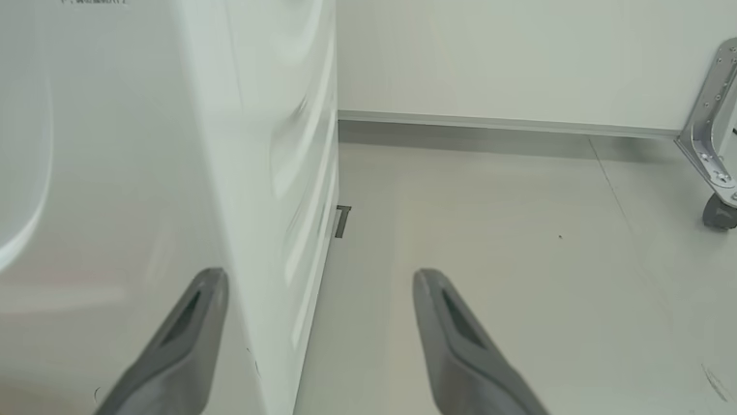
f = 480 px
The surface at x=675, y=264 is at a depth of 70 cm.
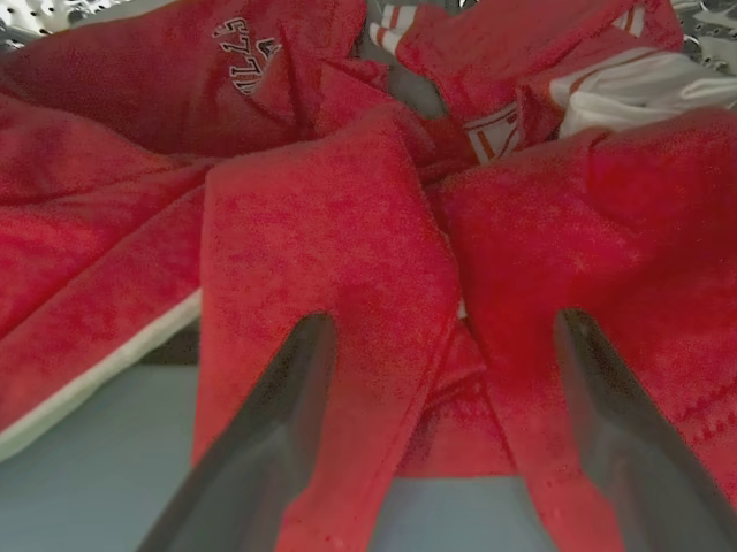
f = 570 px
The surface at x=616, y=415 is at a depth of 7 cm.
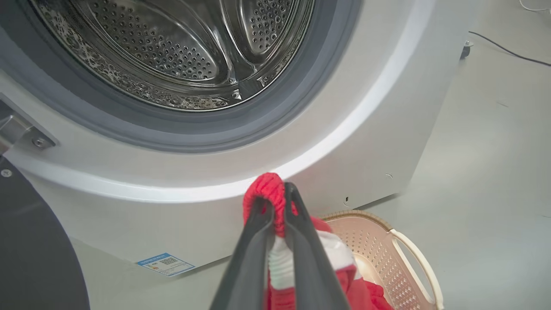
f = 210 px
The surface at x=413, y=17 is at a depth of 20 cm.
